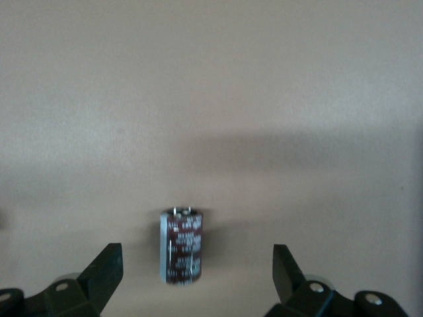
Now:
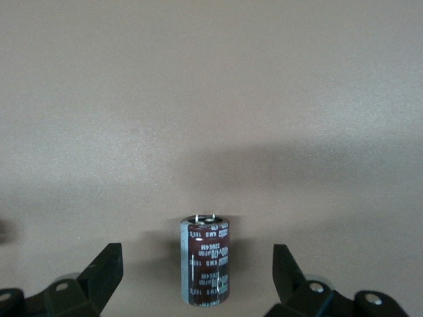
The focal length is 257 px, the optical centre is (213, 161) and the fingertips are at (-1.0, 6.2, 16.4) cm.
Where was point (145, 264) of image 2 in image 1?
[128, 250]
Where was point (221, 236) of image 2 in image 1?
[195, 226]
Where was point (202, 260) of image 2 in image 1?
[178, 246]
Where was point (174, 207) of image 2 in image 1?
[155, 199]
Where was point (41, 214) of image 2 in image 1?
[31, 203]
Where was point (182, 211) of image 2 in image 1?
[162, 202]
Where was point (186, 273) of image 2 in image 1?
[164, 257]
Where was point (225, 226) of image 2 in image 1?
[198, 217]
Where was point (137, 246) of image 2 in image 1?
[121, 233]
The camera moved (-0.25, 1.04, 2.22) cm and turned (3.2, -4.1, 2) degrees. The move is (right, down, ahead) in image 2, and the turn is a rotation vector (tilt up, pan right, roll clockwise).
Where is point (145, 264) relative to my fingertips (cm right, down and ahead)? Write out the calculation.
In image 1: (128, 250)
Lens distortion: small
Without the rotation = (128, 250) rotated by (-3.2, 4.1, -2) degrees = (150, 267)
Shift in x = 150 - 145 = 5 px, too small to triangulate
Depth by eye ~ 17.4 cm
Right of the camera = (x - centre x) * depth / focal length = (145 - 213) * 17.4 / 257 = -4.6 cm
Down from the camera = (y - centre y) * depth / focal length = (264 - 161) * 17.4 / 257 = 7.0 cm
From the fingertips = (right, down, depth) - fingertips = (-4.6, 7.0, 17.4) - (-1.0, 6.2, 16.4) = (-3.6, 0.8, 1.0) cm
Is that point where the fingertips would close? maybe
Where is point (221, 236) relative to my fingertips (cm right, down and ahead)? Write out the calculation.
In image 1: (195, 226)
Lens distortion: small
Without the rotation = (195, 226) rotated by (-3.2, 4.1, -2) degrees = (216, 242)
Shift in y = 242 - 236 = 6 px, too small to triangulate
Depth by eye ~ 14.6 cm
Right of the camera = (x - centre x) * depth / focal length = (221 - 213) * 14.6 / 257 = 0.5 cm
Down from the camera = (y - centre y) * depth / focal length = (236 - 161) * 14.6 / 257 = 4.3 cm
From the fingertips = (right, down, depth) - fingertips = (0.5, 4.3, 14.6) - (-1.0, 6.2, 16.4) = (1.5, -1.9, -1.8) cm
Is that point where the fingertips would close? no
